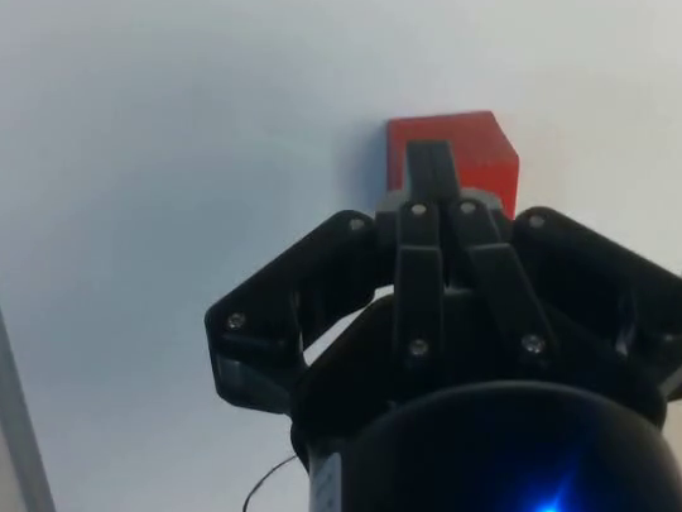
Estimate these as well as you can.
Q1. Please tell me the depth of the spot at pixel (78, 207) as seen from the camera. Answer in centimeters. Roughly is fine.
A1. 37

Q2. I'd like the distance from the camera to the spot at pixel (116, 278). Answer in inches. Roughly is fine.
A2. 16

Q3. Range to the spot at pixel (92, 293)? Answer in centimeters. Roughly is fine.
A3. 40

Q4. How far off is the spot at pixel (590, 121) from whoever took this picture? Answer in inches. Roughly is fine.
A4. 14

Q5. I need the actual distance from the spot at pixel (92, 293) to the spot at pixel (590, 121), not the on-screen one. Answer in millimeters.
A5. 262

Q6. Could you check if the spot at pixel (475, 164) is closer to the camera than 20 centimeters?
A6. no

